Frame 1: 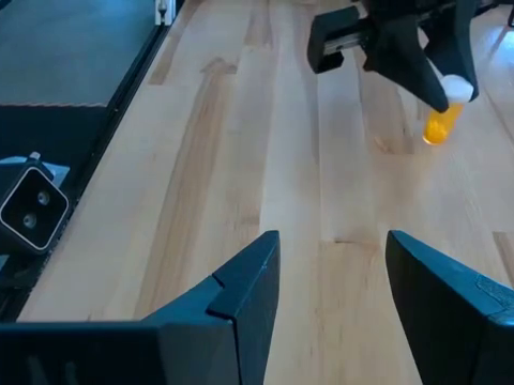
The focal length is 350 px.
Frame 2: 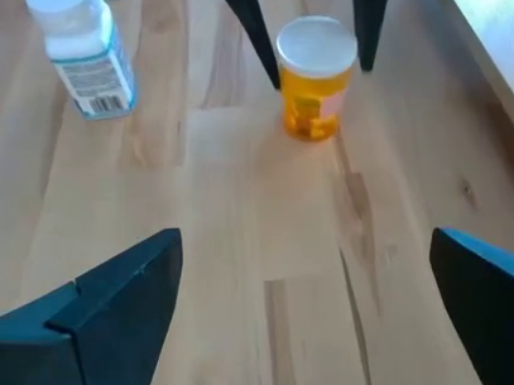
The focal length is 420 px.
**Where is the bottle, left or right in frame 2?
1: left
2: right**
1

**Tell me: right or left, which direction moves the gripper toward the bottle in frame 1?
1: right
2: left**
1

